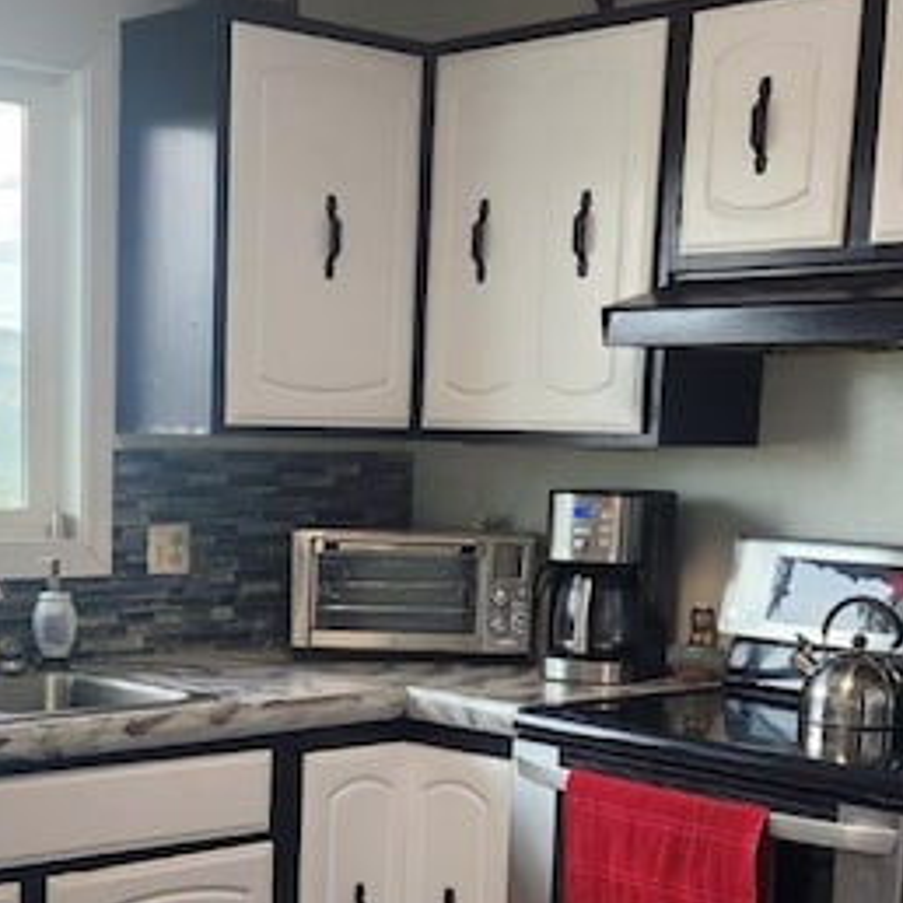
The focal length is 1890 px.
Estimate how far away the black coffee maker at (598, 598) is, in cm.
346.9
